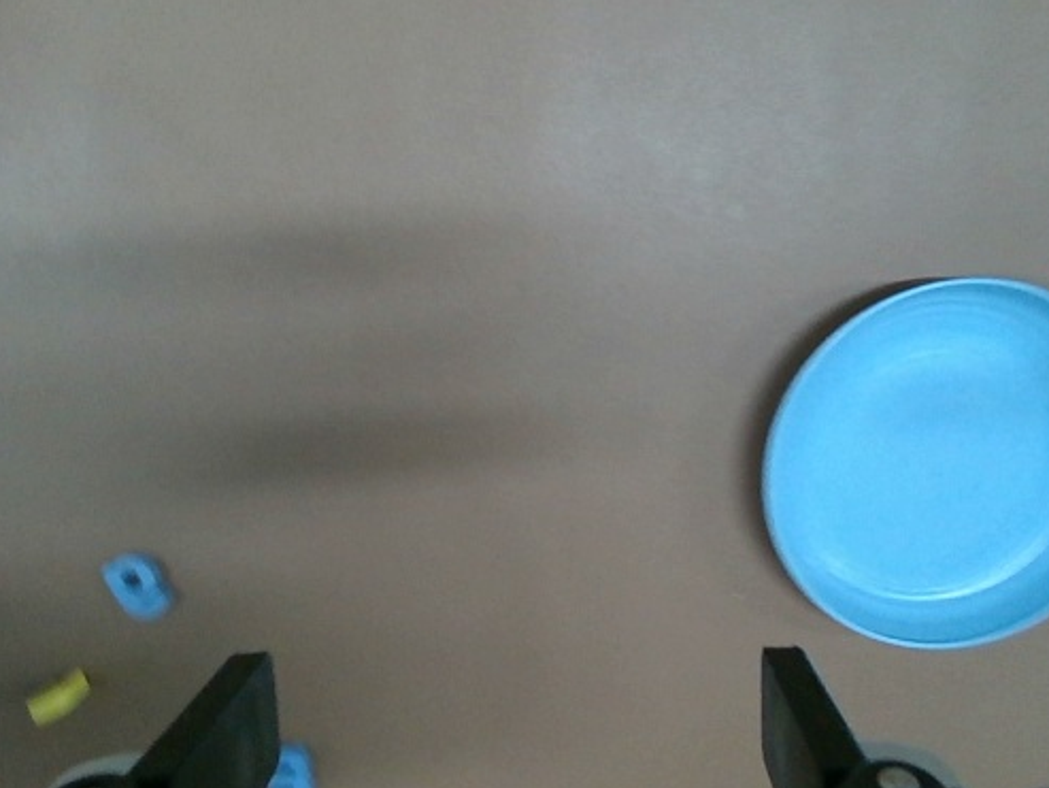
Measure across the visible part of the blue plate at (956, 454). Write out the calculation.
Physical span ≈ 19.4 cm
Edge pixels: (955, 280), (955, 646)
Span in the image = 646 − 280 = 366 px
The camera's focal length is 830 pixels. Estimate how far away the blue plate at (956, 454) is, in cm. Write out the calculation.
Distance from the camera = focal length × physical span / span in the image = 830 × 19.4 / 366 = 44.0 cm
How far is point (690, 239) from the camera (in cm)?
41.0
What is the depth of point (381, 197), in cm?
40.0
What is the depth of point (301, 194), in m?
0.398
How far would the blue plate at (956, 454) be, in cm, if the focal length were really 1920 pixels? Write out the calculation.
Distance from the camera = focal length × physical span / span in the image = 1920 × 19.4 / 366 = 101.8 cm
